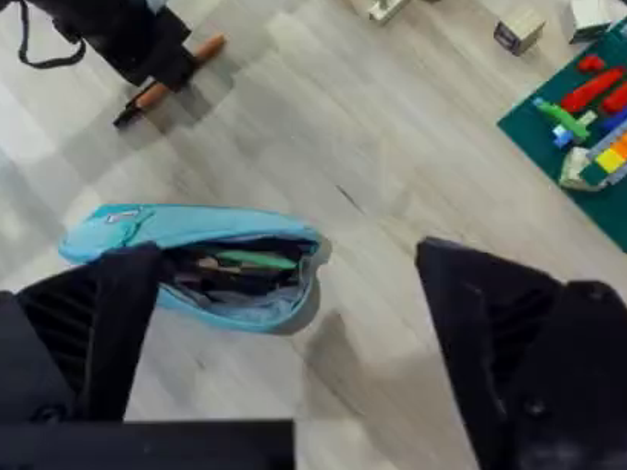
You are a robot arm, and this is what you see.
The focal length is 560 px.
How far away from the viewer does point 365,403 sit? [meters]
Looks like 0.507 m.

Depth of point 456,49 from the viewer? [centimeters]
It's about 54.8 cm away.

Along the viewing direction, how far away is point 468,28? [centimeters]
About 54.9 cm from the camera.

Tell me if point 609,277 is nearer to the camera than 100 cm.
Yes

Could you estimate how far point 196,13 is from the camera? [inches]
23.1 in.

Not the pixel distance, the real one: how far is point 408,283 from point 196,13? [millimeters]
Roughly 358 mm in a straight line.

